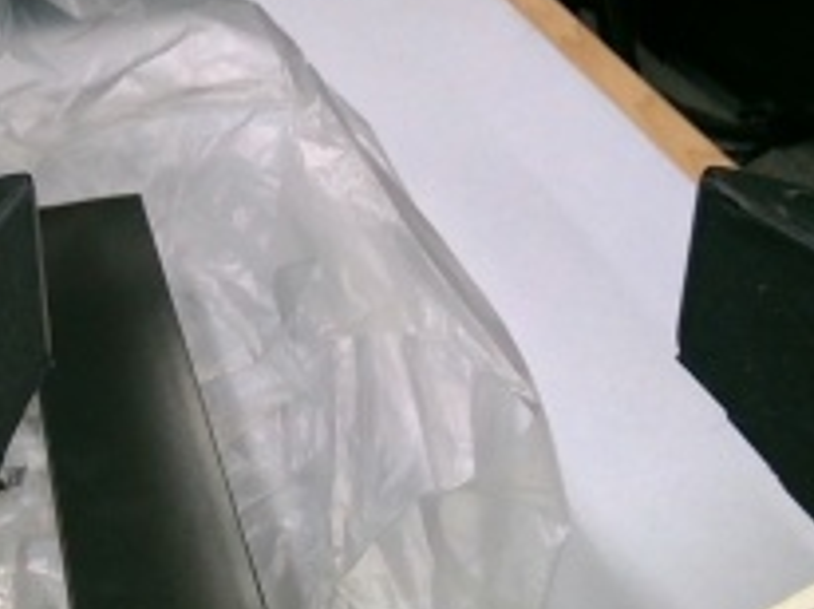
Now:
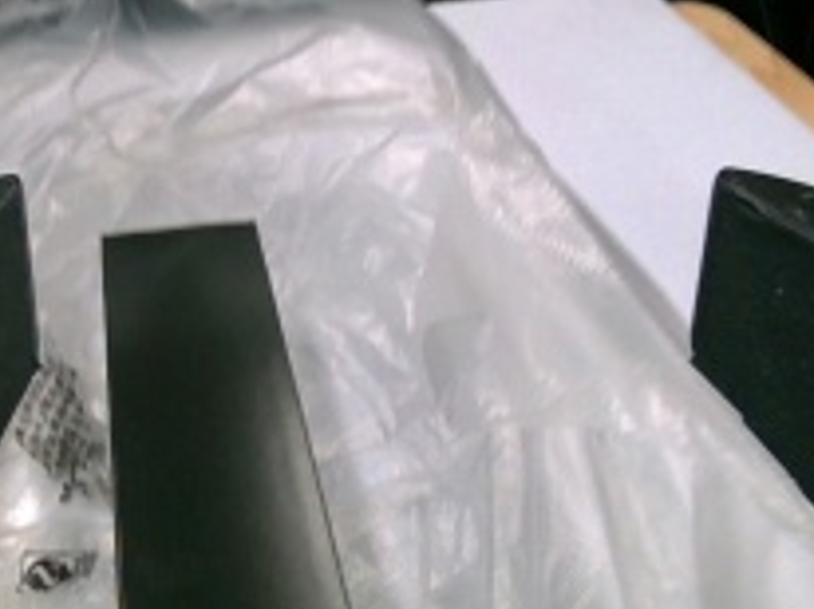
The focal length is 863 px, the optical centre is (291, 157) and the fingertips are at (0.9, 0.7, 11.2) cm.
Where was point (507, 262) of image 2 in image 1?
[330, 218]
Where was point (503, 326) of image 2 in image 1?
[329, 265]
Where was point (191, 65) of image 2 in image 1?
[77, 60]
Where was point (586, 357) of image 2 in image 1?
[384, 285]
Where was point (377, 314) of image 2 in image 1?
[244, 263]
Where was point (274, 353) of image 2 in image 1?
[161, 300]
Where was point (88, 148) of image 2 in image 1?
out of view
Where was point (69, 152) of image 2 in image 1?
out of view
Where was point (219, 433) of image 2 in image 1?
[121, 362]
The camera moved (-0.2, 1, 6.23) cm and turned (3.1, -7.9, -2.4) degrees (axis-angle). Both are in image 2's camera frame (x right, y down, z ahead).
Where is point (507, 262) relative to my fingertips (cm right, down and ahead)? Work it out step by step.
Same point in image 1: (330, 218)
Lens distortion: small
Without the rotation = (330, 218) rotated by (-3.1, 7.9, 2.4) degrees = (448, 271)
Disparity in x = 448 - 507 = -59 px
Pixels from centre = 448 - 291 = 157 px
Depth = (focal length × move right - pixels from centre × move ahead) / disparity = (863 × (-0.2) - 157 × 6.23) / (-59) = (-172.6 - 978.11) / (-59) = -1150.71 / (-59) = 19.5 cm
Right of the camera = (x - centre x) × depth / focal length = (507 - 291) × 19.5 / 863 = 4.9 cm
Down from the camera = (y - centre y) × depth / focal length = (262 - 157) × 19.5 / 863 = 2.4 cm
From the fingertips = (right, down, depth) - fingertips = (4.9, 2.4, 19.5) - (0.9, 0.7, 11.2) = (4.0, 1.7, 8.3) cm
Between the fingers? no
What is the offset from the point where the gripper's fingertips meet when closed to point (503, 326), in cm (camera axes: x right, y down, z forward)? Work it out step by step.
Same point in image 1: (329, 265)
Lens distortion: small
Without the rotation = (329, 265) rotated by (-3.1, 7.9, 2.4) degrees = (445, 319)
Disparity in x = 445 - 503 = -58 px
Pixels from centre = 445 - 291 = 154 px
Depth = (focal length × move right - pixels from centre × move ahead) / disparity = (863 × (-0.2) - 154 × 6.23) / (-58) = (-172.6 - 959.42) / (-58) = -1132.02 / (-58) = 19.5 cm
Right of the camera = (x - centre x) × depth / focal length = (503 - 291) × 19.5 / 863 = 4.8 cm
Down from the camera = (y - centre y) × depth / focal length = (326 - 157) × 19.5 / 863 = 3.8 cm
From the fingertips = (right, down, depth) - fingertips = (4.8, 3.8, 19.5) - (0.9, 0.7, 11.2) = (3.9, 3.1, 8.3) cm
Between the fingers? no
